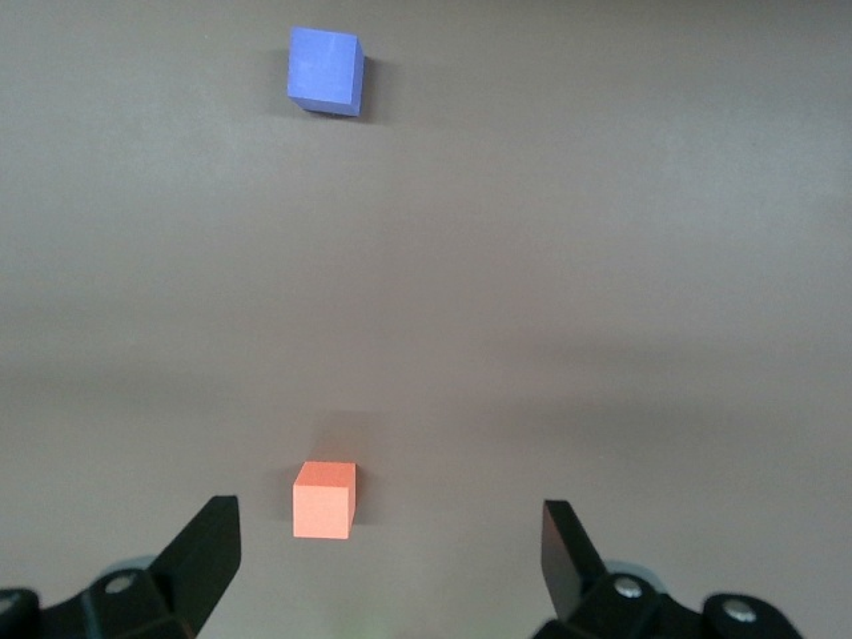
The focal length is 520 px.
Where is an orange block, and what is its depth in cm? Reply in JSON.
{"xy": [322, 501], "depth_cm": 56.0}
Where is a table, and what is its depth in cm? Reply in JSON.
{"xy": [639, 266], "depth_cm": 57.0}
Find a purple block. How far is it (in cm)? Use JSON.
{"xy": [326, 73], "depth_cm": 46.9}
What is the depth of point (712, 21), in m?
0.520
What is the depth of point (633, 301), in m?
0.578
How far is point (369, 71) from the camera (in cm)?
52.4
